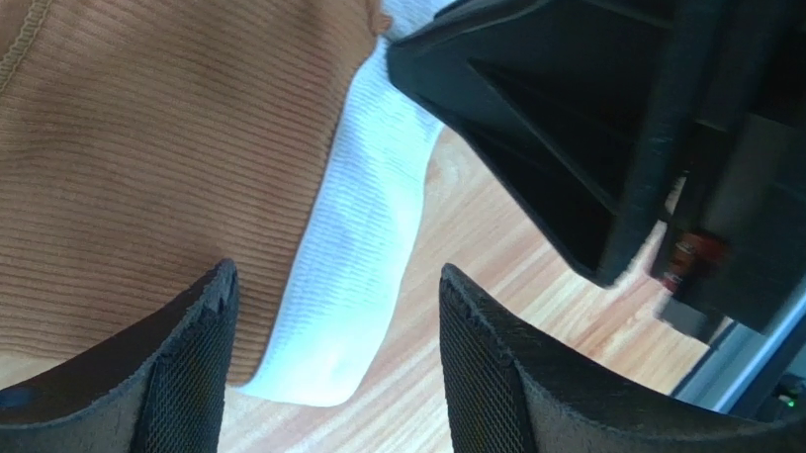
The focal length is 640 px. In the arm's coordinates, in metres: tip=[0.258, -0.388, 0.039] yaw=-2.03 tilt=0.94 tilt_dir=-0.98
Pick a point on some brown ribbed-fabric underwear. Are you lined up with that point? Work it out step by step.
Brown ribbed-fabric underwear: pixel (38, 31)
Where the gripper would land if lowered vertically: (298, 268)
Gap right in the image ≈ -0.060 m
Gap up in the image ≈ 0.052 m
Image right, in the arm's axes = (cos(yaw), sin(yaw)) = (cos(-2.03), sin(-2.03)) = (-0.443, -0.896)
Image up, in the arm's axes = (-sin(yaw), cos(yaw)) = (0.896, -0.443)
Move = gap right * image right + gap up * image up = -0.060 * (-0.443, -0.896) + 0.052 * (0.896, -0.443) = (0.073, 0.031) m
Goal = tip + move = (0.258, -0.388) + (0.073, 0.031) = (0.331, -0.357) m
Length of the move = sqrt(0.073^2 + 0.031^2) = 0.079 m
Lined up (within 0.02 m)? 0.079 >= 0.02, so no
